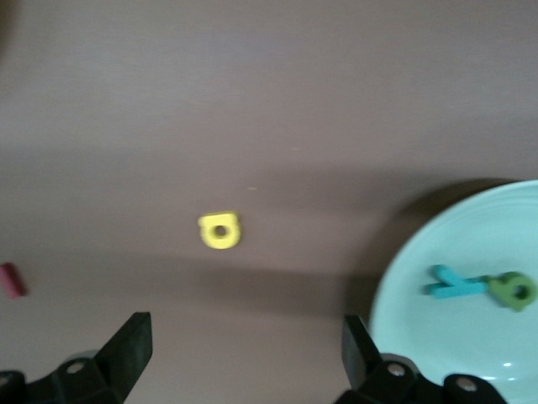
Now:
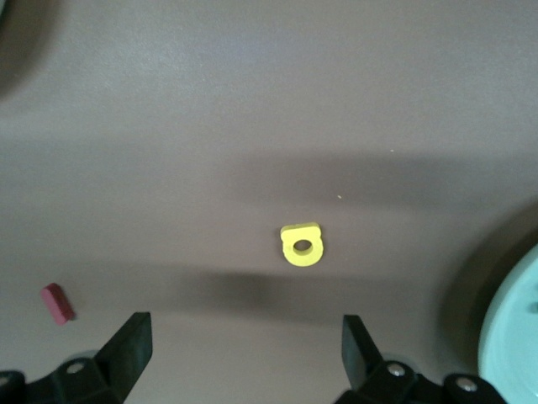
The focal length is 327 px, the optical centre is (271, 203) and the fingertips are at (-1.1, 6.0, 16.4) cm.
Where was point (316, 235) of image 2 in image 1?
[234, 222]
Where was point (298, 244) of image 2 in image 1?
[217, 229]
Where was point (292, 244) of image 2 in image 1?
[211, 229]
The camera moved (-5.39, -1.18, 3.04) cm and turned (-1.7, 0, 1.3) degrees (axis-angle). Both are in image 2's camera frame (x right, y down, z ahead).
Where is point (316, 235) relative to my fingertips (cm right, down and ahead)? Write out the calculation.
Same point in image 1: (234, 222)
Lens distortion: small
With the camera's turn undone = (234, 222) rotated by (1.7, 0, -1.3) degrees = (234, 213)
Parallax in x = 234 - 316 = -82 px
Pixels from centre = 234 - 271 = -37 px
Depth = (focal length · move right - pixels from centre · move ahead) / parallax = (327 · (-5.39) - (-37) · 3.04) / (-82) = (-1762.53 - (-112.48)) / (-82) = -1650.05 / (-82) = 20.1 cm
Right of the camera = (x - centre x) · depth / focal length = (316 - 271) · 20.1 / 327 = 2.8 cm
Down from the camera = (y - centre y) · depth / focal length = (235 - 203) · 20.1 / 327 = 2.0 cm
From the fingertips = (right, down, depth) - fingertips = (2.8, 2.0, 20.1) - (-1.1, 6.0, 16.4) = (3.9, -4.0, 3.7) cm
If I closed now, would that point be between the fingertips? no
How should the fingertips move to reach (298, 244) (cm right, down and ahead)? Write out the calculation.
Same point in image 1: (217, 229)
Lens distortion: small
With the camera's turn undone = (217, 229) rotated by (1.7, 0, -1.3) degrees = (218, 220)
Parallax in x = 218 - 298 = -80 px
Pixels from centre = 218 - 271 = -53 px
Depth = (focal length · move right - pixels from centre · move ahead) / parallax = (327 · (-5.39) - (-53) · 3.04) / (-80) = (-1762.53 - (-161.12)) / (-80) = -1601.41 / (-80) = 20.0 cm
Right of the camera = (x - centre x) · depth / focal length = (298 - 271) · 20.0 / 327 = 1.7 cm
Down from the camera = (y - centre y) · depth / focal length = (244 - 203) · 20.0 / 327 = 2.5 cm
From the fingertips = (right, down, depth) - fingertips = (1.7, 2.5, 20.0) - (-1.1, 6.0, 16.4) = (2.8, -3.5, 3.6) cm
If I closed now, would that point be between the fingertips? no
